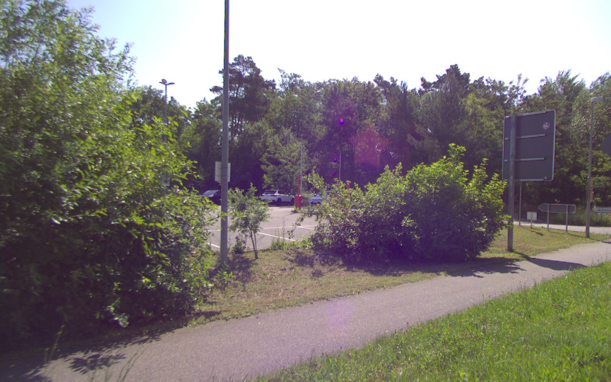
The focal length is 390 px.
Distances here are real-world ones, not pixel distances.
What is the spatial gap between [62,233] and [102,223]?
0.53 m

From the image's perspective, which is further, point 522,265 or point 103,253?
point 522,265

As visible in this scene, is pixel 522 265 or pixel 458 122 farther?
pixel 458 122

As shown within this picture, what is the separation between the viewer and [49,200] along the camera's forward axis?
175 inches

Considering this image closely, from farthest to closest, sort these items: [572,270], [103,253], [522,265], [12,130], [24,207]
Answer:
[522,265] > [572,270] > [103,253] > [12,130] > [24,207]

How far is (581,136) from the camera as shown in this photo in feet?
120

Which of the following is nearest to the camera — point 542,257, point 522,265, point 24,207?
point 24,207

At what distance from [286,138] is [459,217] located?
40589mm

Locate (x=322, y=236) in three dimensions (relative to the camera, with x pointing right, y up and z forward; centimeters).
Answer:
(52, -128, 1130)

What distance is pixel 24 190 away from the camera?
4.54 meters

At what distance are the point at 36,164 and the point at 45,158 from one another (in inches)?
15.9

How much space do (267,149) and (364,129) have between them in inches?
499

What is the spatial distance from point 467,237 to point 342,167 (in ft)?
99.5

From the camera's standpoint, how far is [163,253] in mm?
5368

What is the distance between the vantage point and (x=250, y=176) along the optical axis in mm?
46378

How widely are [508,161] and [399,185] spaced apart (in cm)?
499

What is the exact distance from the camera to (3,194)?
13.8 feet

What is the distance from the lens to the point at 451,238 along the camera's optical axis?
10.8m

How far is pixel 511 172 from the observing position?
518 inches

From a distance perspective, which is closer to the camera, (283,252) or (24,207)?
(24,207)

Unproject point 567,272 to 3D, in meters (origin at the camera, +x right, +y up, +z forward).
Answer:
(6.12, -1.82, 8.72)

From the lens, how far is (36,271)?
4183 mm

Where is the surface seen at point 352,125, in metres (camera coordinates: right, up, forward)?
(4.91, 6.41, 39.88)
